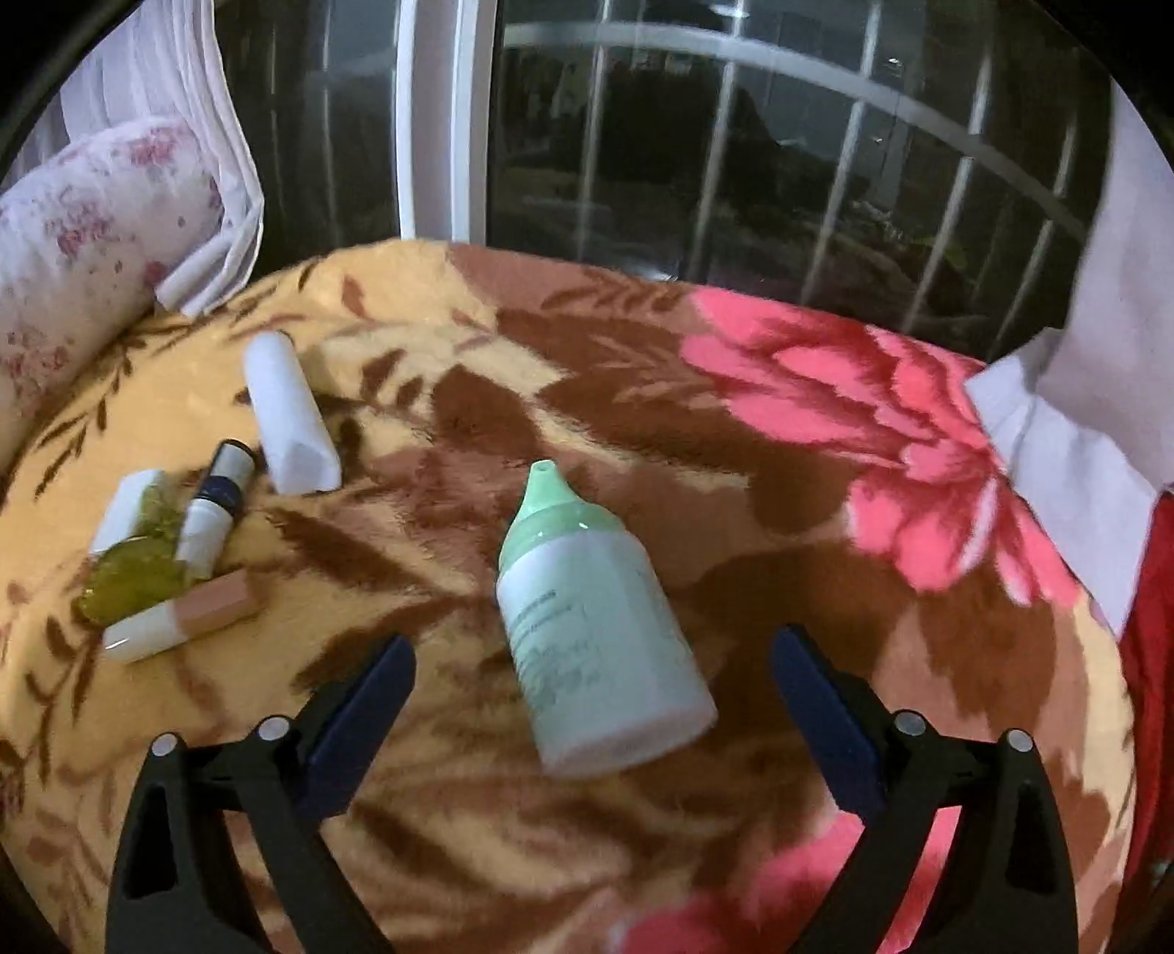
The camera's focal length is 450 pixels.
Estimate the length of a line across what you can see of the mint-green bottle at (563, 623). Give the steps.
True size: about 4.3 cm
Edge pixels: (510, 647), (658, 582)
Size in the image = sqrt((658 - 510)^2 + (647 - 582)^2) = 162 px
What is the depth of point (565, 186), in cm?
34.3
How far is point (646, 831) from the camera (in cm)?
10.5
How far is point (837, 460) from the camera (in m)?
0.20
